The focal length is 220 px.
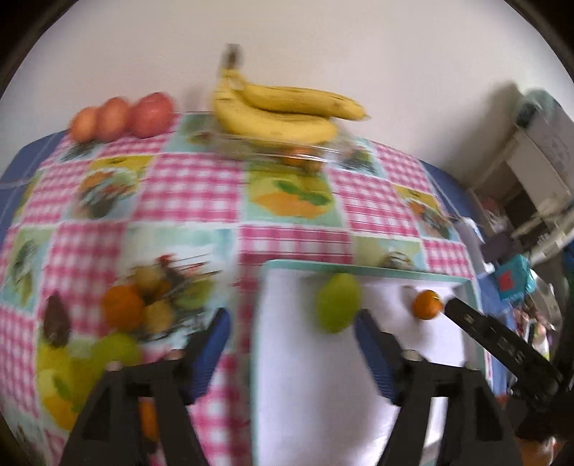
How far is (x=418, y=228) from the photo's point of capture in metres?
0.286

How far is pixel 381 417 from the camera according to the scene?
0.157m

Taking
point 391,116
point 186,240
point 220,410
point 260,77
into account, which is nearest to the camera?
point 220,410

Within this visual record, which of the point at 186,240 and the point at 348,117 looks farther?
the point at 348,117

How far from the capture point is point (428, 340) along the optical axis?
21.0cm

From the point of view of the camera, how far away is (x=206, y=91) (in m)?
0.290

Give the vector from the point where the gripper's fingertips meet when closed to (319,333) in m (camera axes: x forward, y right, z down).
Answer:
(0.058, 0.027, 0.039)

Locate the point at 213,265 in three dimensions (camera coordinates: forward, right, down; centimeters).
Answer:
(19.6, -7.2, 1.3)

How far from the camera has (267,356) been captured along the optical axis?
168 millimetres

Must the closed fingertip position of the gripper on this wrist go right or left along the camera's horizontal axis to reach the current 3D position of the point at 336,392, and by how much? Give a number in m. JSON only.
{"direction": "right", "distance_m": 0.041}

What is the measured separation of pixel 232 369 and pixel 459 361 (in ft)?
0.933

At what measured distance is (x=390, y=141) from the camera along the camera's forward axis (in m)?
0.400

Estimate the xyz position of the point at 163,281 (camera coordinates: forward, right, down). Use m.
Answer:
(0.177, -0.116, 0.027)

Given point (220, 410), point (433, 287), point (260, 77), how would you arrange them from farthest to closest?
point (260, 77)
point (433, 287)
point (220, 410)

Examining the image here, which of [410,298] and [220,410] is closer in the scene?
[220,410]

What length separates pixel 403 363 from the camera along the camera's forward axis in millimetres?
65

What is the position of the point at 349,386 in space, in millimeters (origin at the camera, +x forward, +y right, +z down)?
(169, 54, 123)

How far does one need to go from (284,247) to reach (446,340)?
240 millimetres

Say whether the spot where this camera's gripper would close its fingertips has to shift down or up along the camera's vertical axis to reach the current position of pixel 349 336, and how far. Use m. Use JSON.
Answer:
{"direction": "down", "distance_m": 0.045}

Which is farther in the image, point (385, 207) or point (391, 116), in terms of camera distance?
point (391, 116)

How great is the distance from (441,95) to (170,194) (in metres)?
0.525

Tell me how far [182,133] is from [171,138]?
2.1 cm

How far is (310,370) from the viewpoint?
17.0 centimetres

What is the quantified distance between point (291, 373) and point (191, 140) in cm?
32.6

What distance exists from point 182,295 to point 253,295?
6.5cm

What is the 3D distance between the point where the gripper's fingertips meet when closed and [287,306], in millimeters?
65

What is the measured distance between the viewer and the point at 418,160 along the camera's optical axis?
0.416 meters
